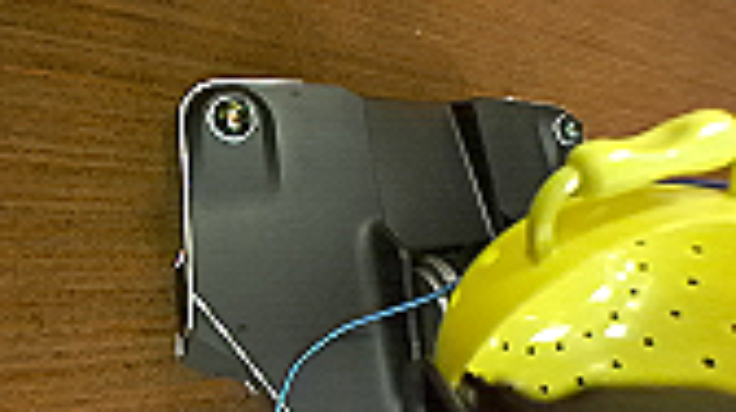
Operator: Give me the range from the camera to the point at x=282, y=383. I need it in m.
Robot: Approx. 0.405 meters.
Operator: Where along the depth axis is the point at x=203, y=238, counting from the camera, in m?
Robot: Approx. 0.425 meters.
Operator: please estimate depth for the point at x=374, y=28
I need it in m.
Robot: Approx. 0.742 meters.
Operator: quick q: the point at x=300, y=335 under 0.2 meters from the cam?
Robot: No.
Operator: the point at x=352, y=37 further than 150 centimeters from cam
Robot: No.
